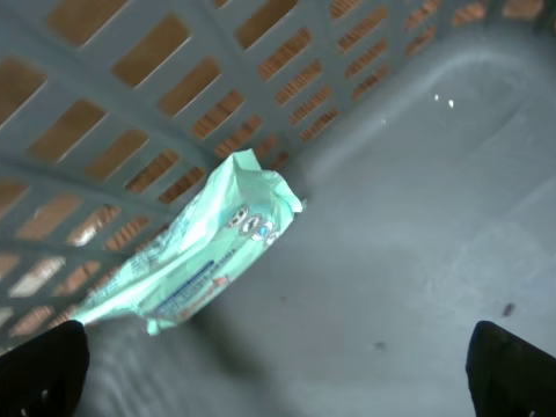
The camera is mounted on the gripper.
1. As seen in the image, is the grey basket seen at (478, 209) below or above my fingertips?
above
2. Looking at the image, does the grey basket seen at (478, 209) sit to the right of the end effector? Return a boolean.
true
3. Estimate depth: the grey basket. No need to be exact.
around 21 centimeters
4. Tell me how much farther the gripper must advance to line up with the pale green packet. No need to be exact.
around 9 centimeters
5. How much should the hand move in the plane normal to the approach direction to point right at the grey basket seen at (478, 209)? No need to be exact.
12 centimeters right and 2 centimeters down
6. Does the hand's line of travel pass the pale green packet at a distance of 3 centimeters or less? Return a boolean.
false
